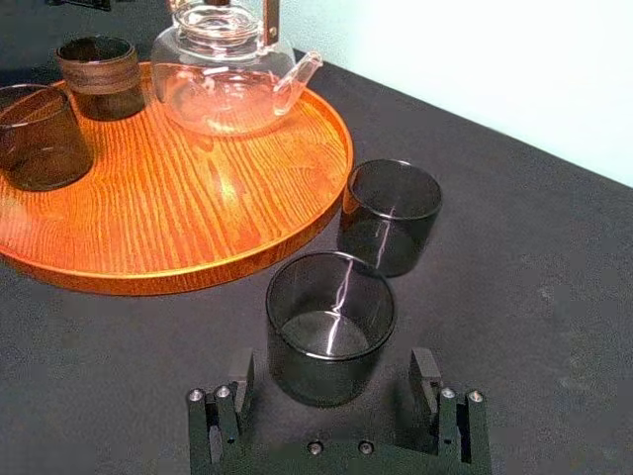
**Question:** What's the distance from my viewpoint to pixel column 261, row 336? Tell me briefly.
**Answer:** Looks like 0.24 m.

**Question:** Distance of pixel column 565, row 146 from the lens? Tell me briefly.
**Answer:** 0.42 m, roughly.

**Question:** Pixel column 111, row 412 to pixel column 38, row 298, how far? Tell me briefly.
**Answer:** ~0.10 m

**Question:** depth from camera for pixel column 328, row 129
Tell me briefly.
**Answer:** Estimated at 0.41 m.

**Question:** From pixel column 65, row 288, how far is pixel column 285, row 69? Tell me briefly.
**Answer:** roughly 0.26 m

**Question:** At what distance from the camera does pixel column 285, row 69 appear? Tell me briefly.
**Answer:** Looks like 0.36 m.

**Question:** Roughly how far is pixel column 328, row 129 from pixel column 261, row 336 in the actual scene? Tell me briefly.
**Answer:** Around 0.25 m, point to point.

